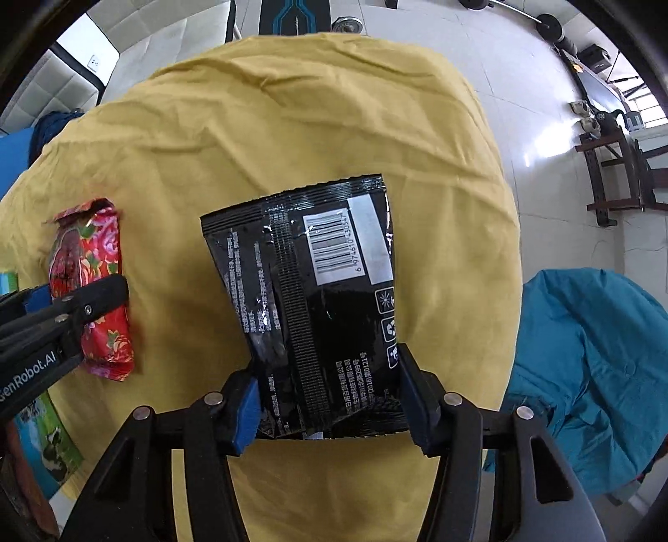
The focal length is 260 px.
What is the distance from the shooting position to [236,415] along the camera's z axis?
0.225 feet

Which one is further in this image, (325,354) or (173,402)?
(173,402)

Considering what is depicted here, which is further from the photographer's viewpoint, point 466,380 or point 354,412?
point 466,380

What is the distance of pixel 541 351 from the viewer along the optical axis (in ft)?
1.202

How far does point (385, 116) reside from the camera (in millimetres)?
122

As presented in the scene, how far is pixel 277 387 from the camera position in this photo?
0.306ft

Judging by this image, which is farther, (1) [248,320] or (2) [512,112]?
(2) [512,112]

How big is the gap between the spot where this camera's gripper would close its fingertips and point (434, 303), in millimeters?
59

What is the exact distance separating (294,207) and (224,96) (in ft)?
0.355

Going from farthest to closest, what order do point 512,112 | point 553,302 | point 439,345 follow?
point 512,112 > point 553,302 > point 439,345

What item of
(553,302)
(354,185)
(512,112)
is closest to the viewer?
(354,185)

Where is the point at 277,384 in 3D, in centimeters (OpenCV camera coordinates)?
(-2.2, 3.9, 9.3)

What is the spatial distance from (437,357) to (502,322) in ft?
0.184

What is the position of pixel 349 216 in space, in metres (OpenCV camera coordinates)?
(0.006, -0.024, 0.089)

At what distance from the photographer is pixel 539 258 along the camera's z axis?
888mm

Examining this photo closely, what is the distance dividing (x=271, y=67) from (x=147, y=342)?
19.7 cm

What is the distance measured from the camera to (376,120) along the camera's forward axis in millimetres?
121

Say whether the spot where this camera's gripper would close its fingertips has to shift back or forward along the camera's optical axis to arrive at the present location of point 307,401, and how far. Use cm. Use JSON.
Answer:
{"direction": "back", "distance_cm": 3.4}

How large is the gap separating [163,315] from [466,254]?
184 millimetres

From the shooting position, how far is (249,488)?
14.3 centimetres

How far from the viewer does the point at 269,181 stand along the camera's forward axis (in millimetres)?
124

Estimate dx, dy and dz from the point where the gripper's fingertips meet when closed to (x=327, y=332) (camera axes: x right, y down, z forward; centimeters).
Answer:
(-0.3, -1.9, -3.8)

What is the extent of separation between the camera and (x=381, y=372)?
0.312ft

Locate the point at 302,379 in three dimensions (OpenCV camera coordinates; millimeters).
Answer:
(-12, 37, 94)

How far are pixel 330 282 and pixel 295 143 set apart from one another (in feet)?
0.269

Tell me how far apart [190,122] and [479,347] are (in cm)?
23.1

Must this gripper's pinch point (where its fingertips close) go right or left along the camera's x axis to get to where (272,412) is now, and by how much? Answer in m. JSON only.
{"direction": "left", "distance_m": 0.026}
